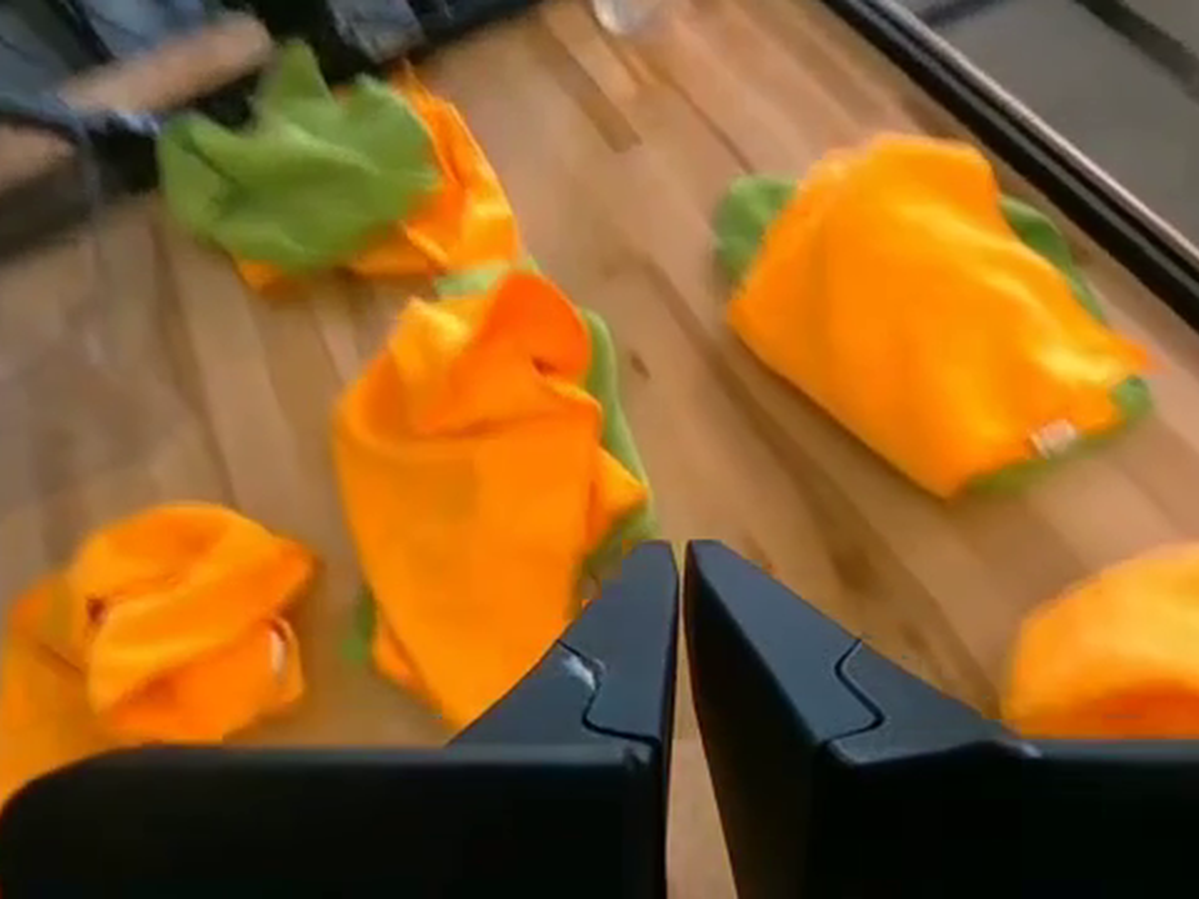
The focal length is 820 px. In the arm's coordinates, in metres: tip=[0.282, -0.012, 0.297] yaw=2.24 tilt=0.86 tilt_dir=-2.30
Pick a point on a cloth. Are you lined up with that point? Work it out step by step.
Cloth: pixel (902, 308)
Where the gripper would land if lowered straight down: (770, 790)
Error right in the picture ≈ 0.088 m
Error up in the picture ≈ 0.222 m
Picture right, in the arm's axes = (cos(yaw), sin(yaw)) = (cos(2.24), sin(2.24)) = (-0.620, 0.784)
Picture up, in the arm's axes = (-sin(yaw), cos(yaw)) = (-0.784, -0.620)
Move = error right · picture right + error up · picture up = 0.088 · (-0.620, 0.784) + 0.222 · (-0.784, -0.620) = (-0.229, -0.069) m
New position = tip + move = (0.282, -0.012) + (-0.229, -0.069) = (0.053, -0.081) m
Distance to move = √((-0.229)² + (-0.069)²) = 0.239 m
Lined up (within 0.02 m)? 0.239 ≥ 0.02, so no
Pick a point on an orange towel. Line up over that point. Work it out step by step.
Orange towel: pixel (485, 488)
Where the gripper would land if lowered straight down: (770, 790)
Error right in the picture ≈ -0.131 m
Error up in the picture ≈ 0.143 m
Picture right, in the arm's axes = (cos(yaw), sin(yaw)) = (cos(2.24), sin(2.24)) = (-0.620, 0.784)
Picture up, in the arm's axes = (-sin(yaw), cos(yaw)) = (-0.784, -0.620)
Move = error right · picture right + error up · picture up = -0.131 · (-0.620, 0.784) + 0.143 · (-0.784, -0.620) = (-0.031, -0.191) m
New position = tip + move = (0.282, -0.012) + (-0.031, -0.191) = (0.251, -0.203) m
Distance to move = √((-0.031)² + (-0.191)²) = 0.193 m
Lined up before moving (within 0.02 m)? 0.193 ≥ 0.02, so no
